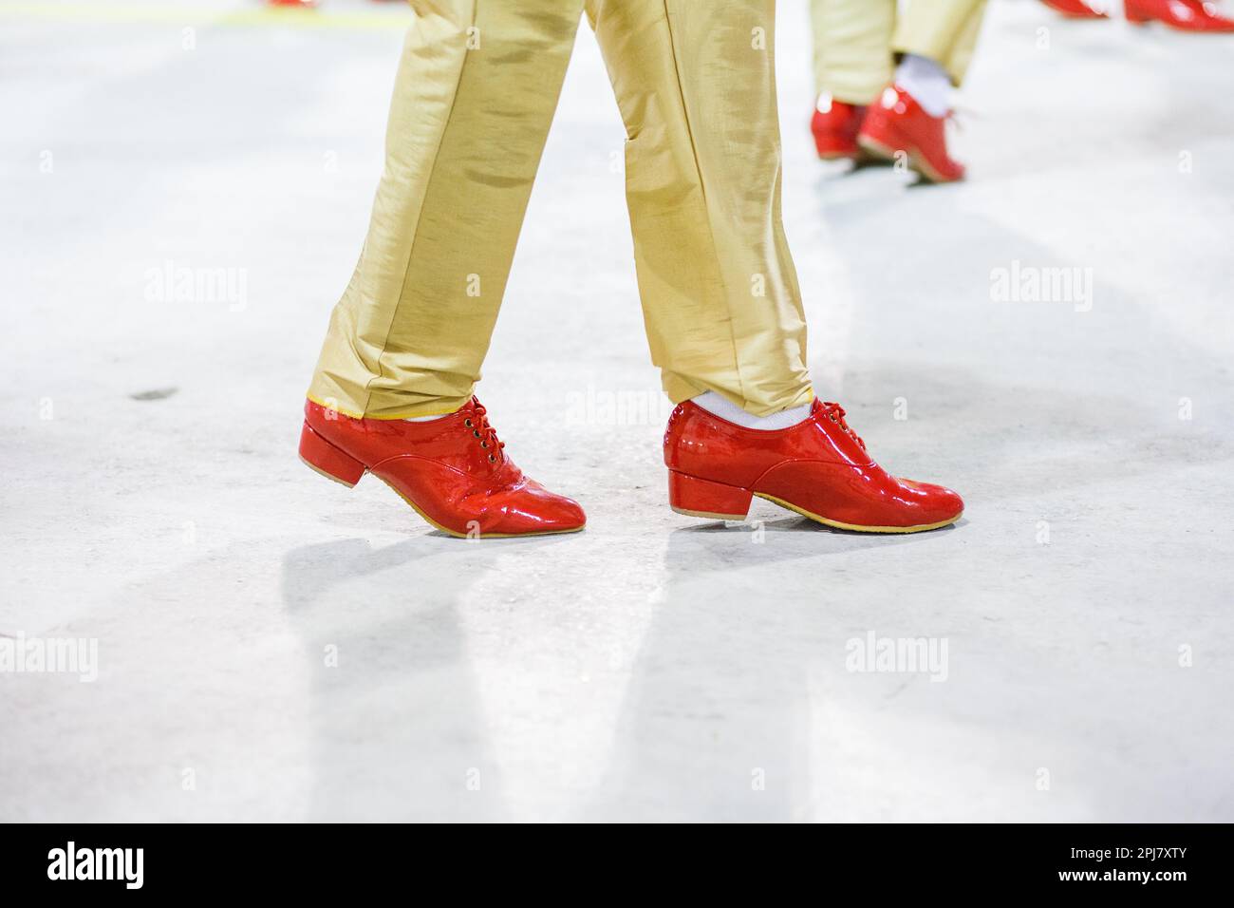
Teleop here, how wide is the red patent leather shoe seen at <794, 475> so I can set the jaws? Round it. 0.1 m
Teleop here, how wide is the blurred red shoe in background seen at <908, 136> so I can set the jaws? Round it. 0.1 m
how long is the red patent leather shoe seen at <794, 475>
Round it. 0.3 m
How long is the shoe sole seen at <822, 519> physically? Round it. 0.3 m
